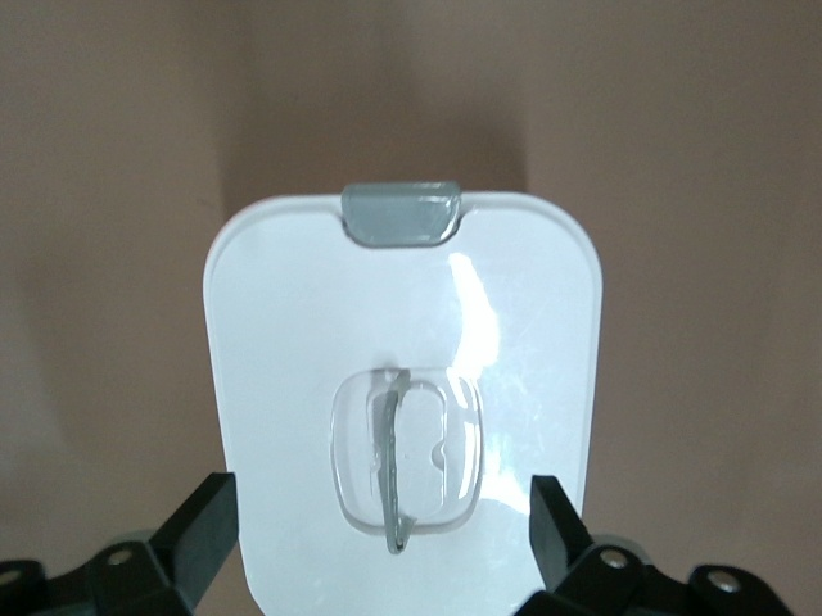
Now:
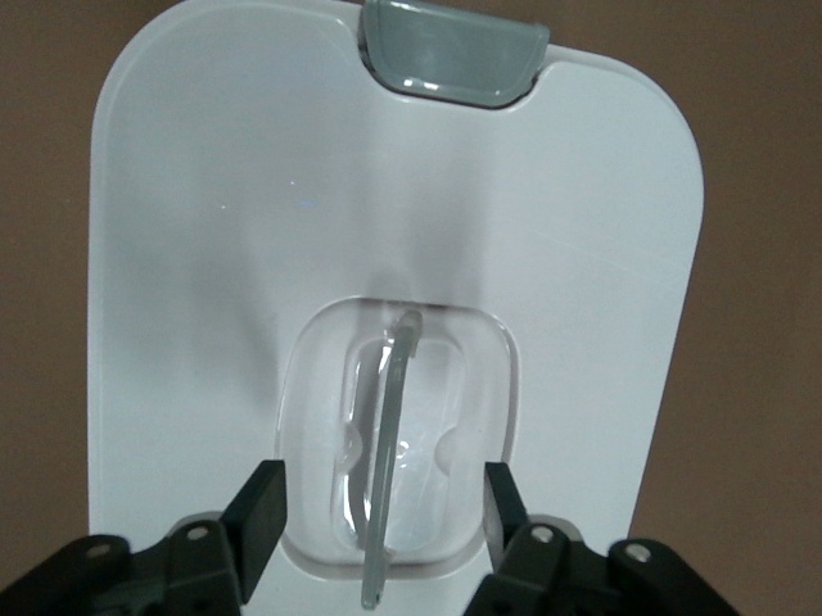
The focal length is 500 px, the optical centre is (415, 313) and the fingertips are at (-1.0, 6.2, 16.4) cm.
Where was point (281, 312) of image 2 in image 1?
[323, 382]
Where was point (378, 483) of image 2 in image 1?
[387, 480]
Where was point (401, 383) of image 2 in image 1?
[392, 423]
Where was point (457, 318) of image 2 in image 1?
[435, 373]
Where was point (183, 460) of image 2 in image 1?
[280, 468]
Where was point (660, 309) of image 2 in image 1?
[576, 354]
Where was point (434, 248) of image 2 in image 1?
[411, 334]
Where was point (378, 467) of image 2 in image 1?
[387, 471]
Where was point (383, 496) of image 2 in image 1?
[388, 488]
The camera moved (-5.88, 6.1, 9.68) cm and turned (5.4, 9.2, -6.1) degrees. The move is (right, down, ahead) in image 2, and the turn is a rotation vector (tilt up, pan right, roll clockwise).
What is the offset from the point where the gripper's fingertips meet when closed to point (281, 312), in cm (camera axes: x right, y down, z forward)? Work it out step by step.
In image 1: (323, 382)
Lens distortion: small
Without the rotation = (323, 382) rotated by (-5.4, -9.2, 6.1) degrees = (224, 420)
Parallax in y = 420 − 312 = 108 px
Pixels from centre = 420 − 313 = 107 px
Depth = (focal length × move down − pixels from centre × move ahead) / parallax = (500 × 6.1 − 107 × 9.68) / 108 = (3050 − 1035.76) / 108 = 2014.24 / 108 = 18.7 cm
Right of the camera = (x − centre x) × depth / focal length = (281 − 415) × 18.7 / 500 = -5.0 cm
Down from the camera = (y − centre y) × depth / focal length = (312 − 313) × 18.7 / 500 = 0.0 cm
From the fingertips = (right, down, depth) − fingertips = (-5.0, 0.0, 18.7) − (-1.0, 6.2, 16.4) = (-4.0, -6.2, 2.3) cm
Would the fingertips close on that exact spot? no
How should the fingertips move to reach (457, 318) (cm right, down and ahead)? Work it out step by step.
In image 1: (435, 373)
Lens distortion: small
Without the rotation = (435, 373) rotated by (-5.4, -9.2, 6.1) degrees = (345, 420)
Parallax in x = 345 − 457 = -112 px
Pixels from centre = 345 − 415 = -70 px
Depth = (focal length × move right − pixels from centre × move ahead) / parallax = (500 × (-5.88) − (-70) × 9.68) / (-112) = (-2940 − (-677.6)) / (-112) = -2262.4 / (-112) = 20.2 cm
Right of the camera = (x − centre x) × depth / focal length = (457 − 415) × 20.2 / 500 = 1.7 cm
Down from the camera = (y − centre y) × depth / focal length = (318 − 313) × 20.2 / 500 = 0.2 cm
From the fingertips = (right, down, depth) − fingertips = (1.7, 0.2, 20.2) − (-1.0, 6.2, 16.4) = (2.7, -6.0, 3.8) cm
Would the fingertips close on that exact spot? no
